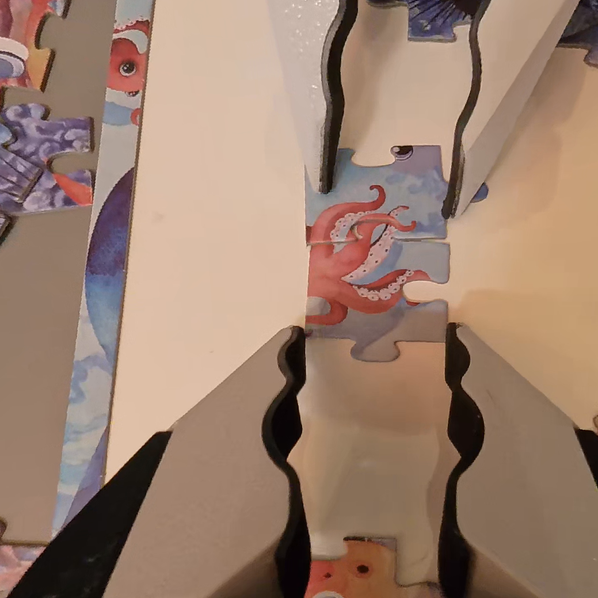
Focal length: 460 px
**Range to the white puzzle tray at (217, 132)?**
About 185 millimetres.

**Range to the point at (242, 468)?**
About 84 millimetres.

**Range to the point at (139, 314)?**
About 169 millimetres.

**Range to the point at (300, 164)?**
About 175 millimetres.

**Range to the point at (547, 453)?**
About 78 millimetres.

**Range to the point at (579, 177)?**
About 155 millimetres.

